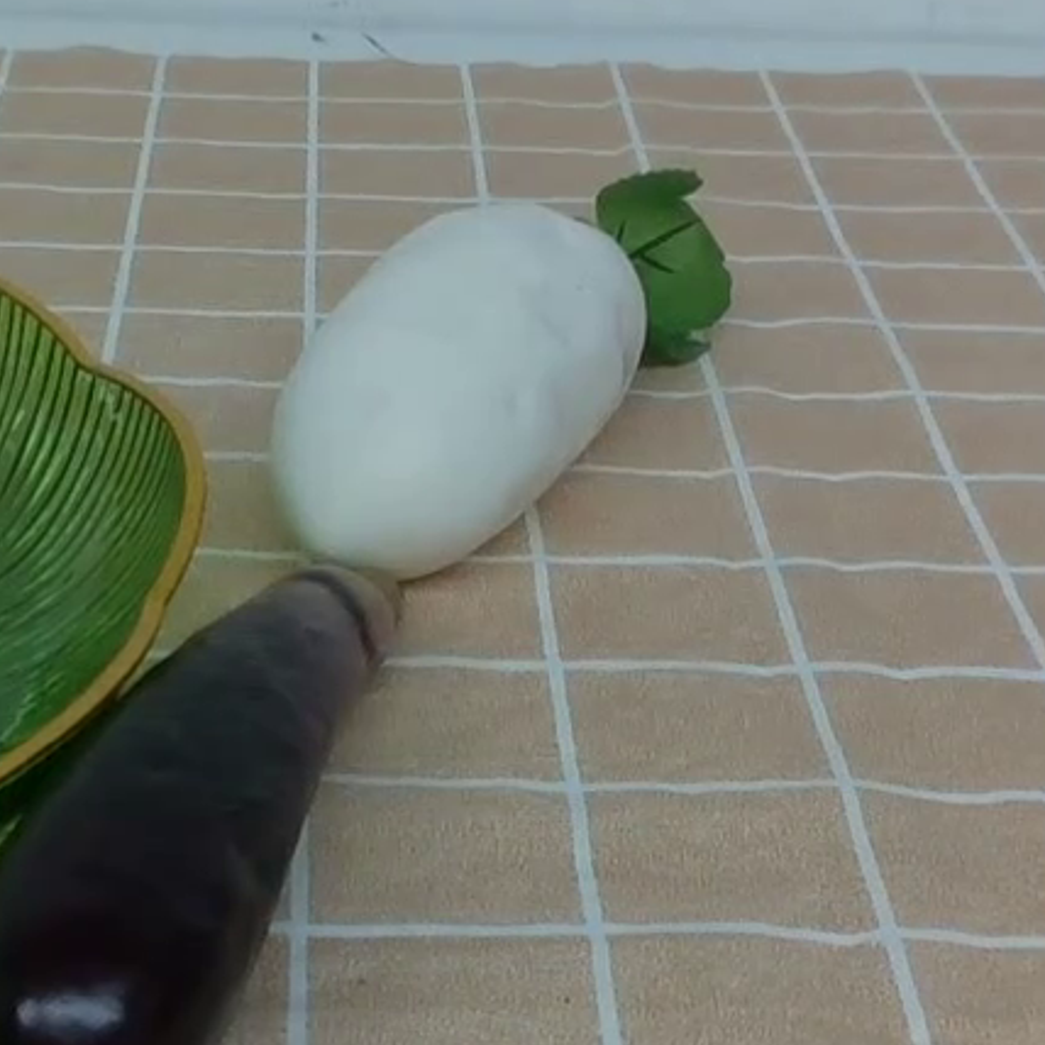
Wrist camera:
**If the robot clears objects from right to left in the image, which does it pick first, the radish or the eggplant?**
The radish.

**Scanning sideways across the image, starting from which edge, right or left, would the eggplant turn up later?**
Right.

